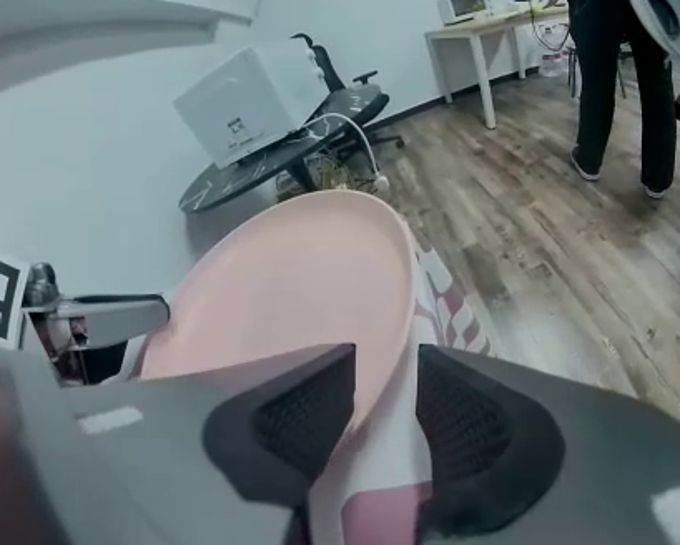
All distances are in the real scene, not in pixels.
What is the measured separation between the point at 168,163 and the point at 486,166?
5.062ft

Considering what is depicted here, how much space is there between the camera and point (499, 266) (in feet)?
2.732

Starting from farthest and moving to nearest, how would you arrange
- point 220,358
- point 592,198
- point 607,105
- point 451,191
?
point 451,191 > point 592,198 > point 607,105 > point 220,358

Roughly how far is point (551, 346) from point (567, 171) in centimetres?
92.6

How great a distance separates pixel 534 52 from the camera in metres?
1.399

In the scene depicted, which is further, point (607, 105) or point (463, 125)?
point (463, 125)

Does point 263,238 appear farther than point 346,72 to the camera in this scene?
No

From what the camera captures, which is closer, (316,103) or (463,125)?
(316,103)

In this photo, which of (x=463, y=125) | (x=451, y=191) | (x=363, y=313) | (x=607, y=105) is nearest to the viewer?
(x=363, y=313)

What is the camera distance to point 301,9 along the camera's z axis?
139.8 centimetres

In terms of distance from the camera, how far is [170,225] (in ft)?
2.630

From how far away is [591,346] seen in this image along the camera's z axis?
523 mm

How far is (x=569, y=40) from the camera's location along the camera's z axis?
1.093m

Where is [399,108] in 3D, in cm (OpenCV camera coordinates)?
(54.3, -158.7, 204.0)

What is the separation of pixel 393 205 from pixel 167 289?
1137 millimetres

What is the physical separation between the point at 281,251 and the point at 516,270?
0.900 metres

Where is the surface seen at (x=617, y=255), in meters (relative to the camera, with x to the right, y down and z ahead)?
(0.990, -0.007, 0.574)

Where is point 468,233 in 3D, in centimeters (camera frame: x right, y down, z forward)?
(56.1, -15.9, 99.5)

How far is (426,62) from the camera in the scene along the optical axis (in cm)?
168.7

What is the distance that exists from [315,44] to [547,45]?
2278mm

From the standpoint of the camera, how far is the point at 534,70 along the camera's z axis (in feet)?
5.070

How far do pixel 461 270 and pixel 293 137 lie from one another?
77.0 cm

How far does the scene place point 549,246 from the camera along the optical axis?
0.755 metres
